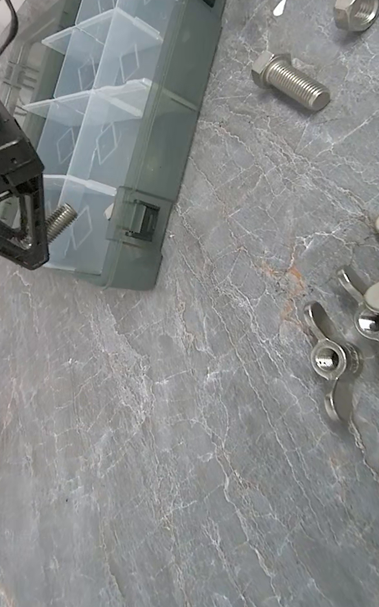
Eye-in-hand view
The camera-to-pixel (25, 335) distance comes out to 0.44 m.
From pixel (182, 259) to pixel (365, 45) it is 0.17 m.
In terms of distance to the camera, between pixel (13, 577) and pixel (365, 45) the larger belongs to pixel (13, 577).
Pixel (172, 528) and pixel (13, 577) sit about 0.18 m from each other.
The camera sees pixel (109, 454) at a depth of 0.34 m.
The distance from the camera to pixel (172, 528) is 0.29 m.
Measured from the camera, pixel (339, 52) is 0.24 m away.
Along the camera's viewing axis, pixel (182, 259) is 0.31 m out.
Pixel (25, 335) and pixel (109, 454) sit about 0.16 m from each other.
